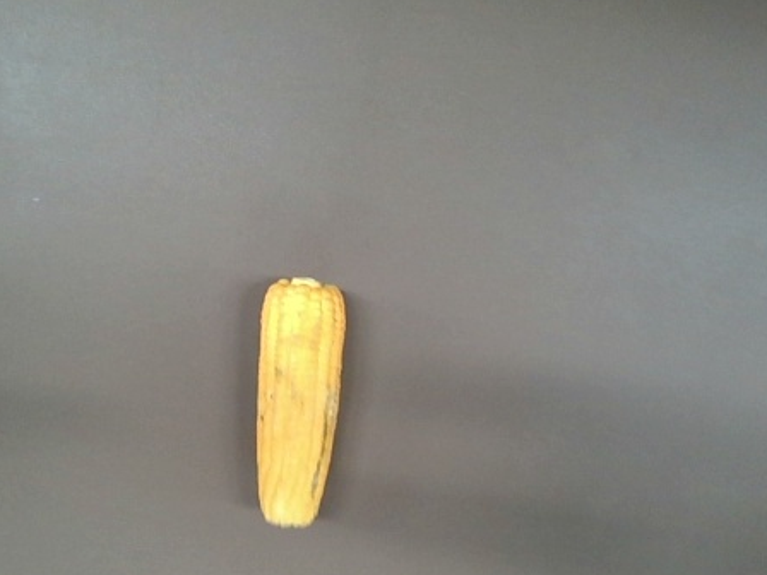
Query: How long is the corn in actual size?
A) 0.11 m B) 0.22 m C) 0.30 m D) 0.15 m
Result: D
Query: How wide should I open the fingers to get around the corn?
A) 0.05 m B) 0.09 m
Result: A
